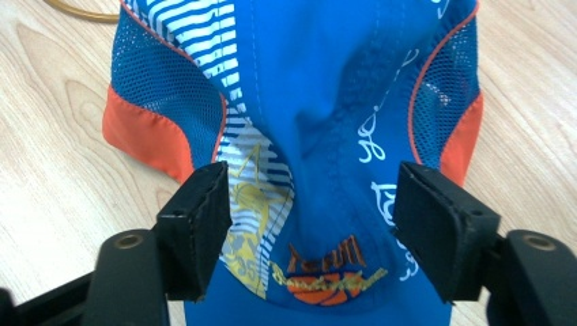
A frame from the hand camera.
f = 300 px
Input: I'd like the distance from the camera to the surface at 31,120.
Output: I'd say 18.8 cm.
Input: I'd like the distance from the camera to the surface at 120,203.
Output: I'd say 17.9 cm.
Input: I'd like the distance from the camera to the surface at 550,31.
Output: I'd say 20.8 cm.
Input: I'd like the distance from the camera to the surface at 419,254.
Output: I'd say 8.2 cm.
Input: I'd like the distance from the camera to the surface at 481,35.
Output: I'd say 20.6 cm.
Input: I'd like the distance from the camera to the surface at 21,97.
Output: I'd say 19.1 cm.
